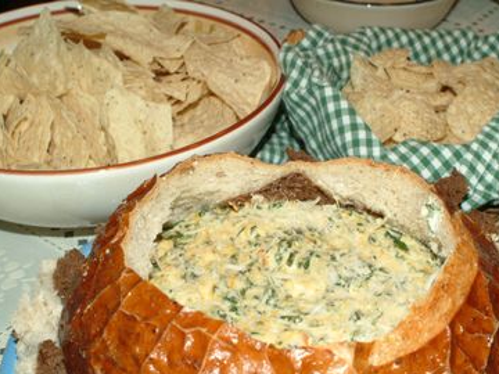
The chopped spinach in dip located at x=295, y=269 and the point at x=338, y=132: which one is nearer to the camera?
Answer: chopped spinach in dip located at x=295, y=269
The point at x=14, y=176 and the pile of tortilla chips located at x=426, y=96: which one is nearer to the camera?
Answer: point at x=14, y=176
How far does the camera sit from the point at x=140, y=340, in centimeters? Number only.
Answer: 67.6
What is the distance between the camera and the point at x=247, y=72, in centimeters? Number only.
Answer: 95.8
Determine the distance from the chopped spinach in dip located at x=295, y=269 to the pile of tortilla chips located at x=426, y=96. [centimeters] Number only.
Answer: 32.2
